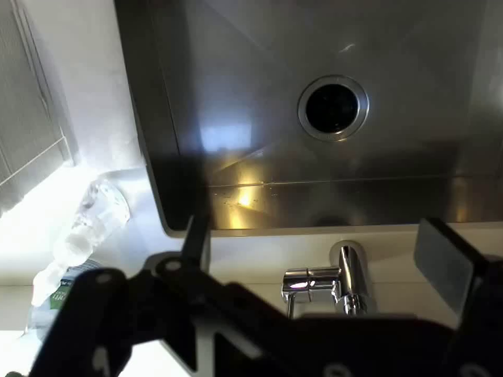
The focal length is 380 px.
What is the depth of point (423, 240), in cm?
15.6
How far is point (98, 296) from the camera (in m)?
0.10
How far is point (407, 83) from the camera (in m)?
0.63
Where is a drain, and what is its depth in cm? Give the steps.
Location: (334, 100)
Endpoints: (298, 108), (367, 108)
Apparent size = 367 - 298 = 69 px
Physical size ≈ 11.7 cm
Depth = focal length · physical size / apparent size = 380 · 11.7 / 69 = 64.4 cm
